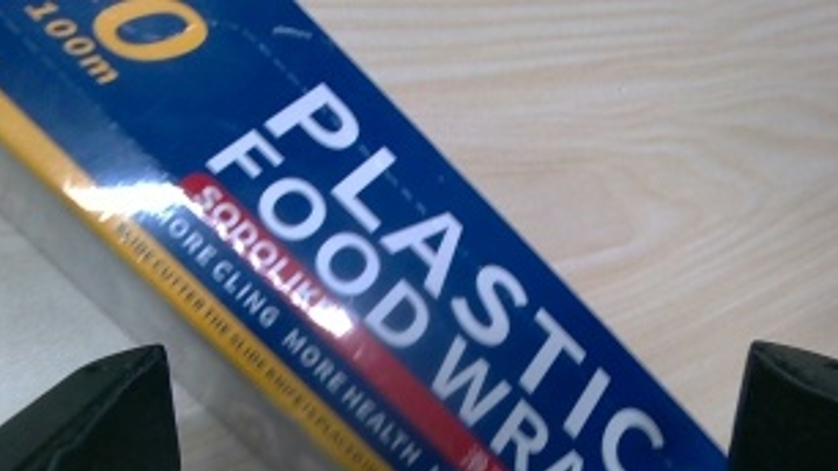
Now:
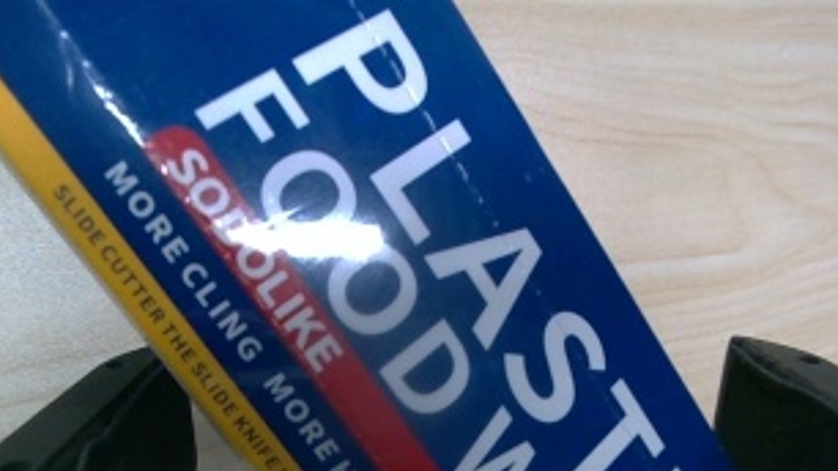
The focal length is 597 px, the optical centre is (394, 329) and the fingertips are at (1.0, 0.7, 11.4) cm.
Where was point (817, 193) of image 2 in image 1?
[678, 188]
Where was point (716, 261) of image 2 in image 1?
[614, 252]
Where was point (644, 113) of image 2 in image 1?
[528, 149]
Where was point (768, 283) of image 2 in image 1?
[660, 263]
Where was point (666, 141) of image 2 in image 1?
[550, 167]
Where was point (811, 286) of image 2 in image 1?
[695, 260]
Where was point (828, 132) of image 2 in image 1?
[674, 143]
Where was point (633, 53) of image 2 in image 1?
[509, 106]
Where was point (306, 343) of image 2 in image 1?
[308, 306]
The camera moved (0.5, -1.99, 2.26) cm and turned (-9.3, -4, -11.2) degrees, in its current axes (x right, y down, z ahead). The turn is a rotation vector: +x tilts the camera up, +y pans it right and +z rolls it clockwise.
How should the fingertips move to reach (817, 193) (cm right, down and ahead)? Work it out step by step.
Same point in image 1: (678, 188)
Lens distortion: small
Corrected for the turn = (678, 188) rotated by (9.3, 4, 11.2) degrees = (780, 142)
Parallax in y = 142 - 193 = -51 px
Pixels from centre = 142 - 329 = -187 px
Depth = (focal length * move down - pixels from centre * move ahead) / parallax = (597 * (-1.99) - (-187) * 2.26) / (-51) = (-1188.03 - (-422.62)) / (-51) = -765.41 / (-51) = 15.0 cm
Right of the camera = (x - centre x) * depth / focal length = (817 - 394) * 15.0 / 597 = 10.6 cm
Down from the camera = (y - centre y) * depth / focal length = (193 - 329) * 15.0 / 597 = -3.4 cm
Offset = (right, down, depth) - fingertips = (10.6, -3.4, 15.0) - (1.0, 0.7, 11.4) = (9.6, -4.1, 3.6) cm
Between the fingers? no
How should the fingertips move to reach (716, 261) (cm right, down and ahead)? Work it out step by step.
Same point in image 1: (614, 252)
Lens distortion: small
Corrected for the turn = (614, 252) rotated by (9.3, 4, 11.2) degrees = (691, 199)
Parallax in y = 199 - 261 = -62 px
Pixels from centre = 199 - 329 = -130 px
Depth = (focal length * move down - pixels from centre * move ahead) / parallax = (597 * (-1.99) - (-130) * 2.26) / (-62) = (-1188.03 - (-293.8)) / (-62) = -894.23 / (-62) = 14.4 cm
Right of the camera = (x - centre x) * depth / focal length = (716 - 394) * 14.4 / 597 = 7.8 cm
Down from the camera = (y - centre y) * depth / focal length = (261 - 329) * 14.4 / 597 = -1.6 cm
Offset = (right, down, depth) - fingertips = (7.8, -1.6, 14.4) - (1.0, 0.7, 11.4) = (6.8, -2.3, 3.0) cm
Between the fingers? no
